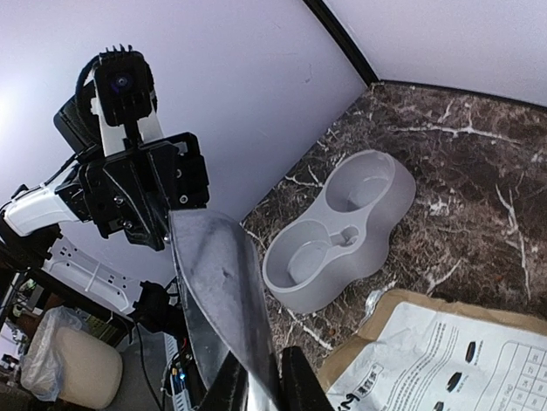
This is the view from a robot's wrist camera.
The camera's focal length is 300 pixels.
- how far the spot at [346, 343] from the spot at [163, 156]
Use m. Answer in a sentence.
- A straight line from the spot at [346, 343] to the spot at [163, 156] would be 0.258 metres long.
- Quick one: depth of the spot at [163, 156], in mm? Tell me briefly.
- The depth of the spot at [163, 156] is 196 millimetres.
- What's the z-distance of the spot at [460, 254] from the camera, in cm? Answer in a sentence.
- Looking through the camera, the spot at [460, 254] is about 32.8 centimetres away.
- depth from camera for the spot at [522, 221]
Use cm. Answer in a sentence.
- Looking through the camera, the spot at [522, 221] is about 28.5 centimetres away.
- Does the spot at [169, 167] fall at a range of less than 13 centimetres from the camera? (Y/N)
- N.
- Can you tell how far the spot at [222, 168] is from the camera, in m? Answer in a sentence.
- In camera coordinates, the spot at [222, 168] has a depth of 0.720 metres.
